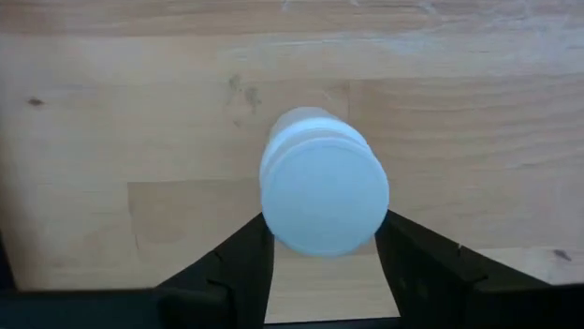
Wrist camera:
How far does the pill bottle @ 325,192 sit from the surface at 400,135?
0.087 meters.
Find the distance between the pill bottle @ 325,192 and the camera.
0.087 meters.
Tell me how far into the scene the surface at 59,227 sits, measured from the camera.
0.170 meters.
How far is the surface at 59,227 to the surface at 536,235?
0.274 meters.
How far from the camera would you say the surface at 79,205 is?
0.167 meters.
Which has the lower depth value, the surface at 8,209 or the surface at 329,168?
The surface at 329,168.
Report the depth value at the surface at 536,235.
0.173 meters.
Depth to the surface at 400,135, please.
0.156 meters.
